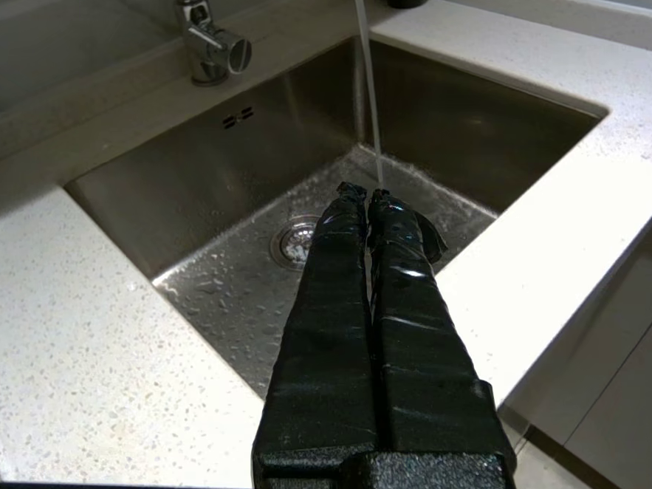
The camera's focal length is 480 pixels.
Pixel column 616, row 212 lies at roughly 0.43 metres from the camera.
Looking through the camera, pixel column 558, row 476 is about 1.03 metres away.
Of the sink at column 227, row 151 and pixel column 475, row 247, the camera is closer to pixel column 475, row 247.
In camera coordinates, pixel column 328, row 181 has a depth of 0.82 metres.
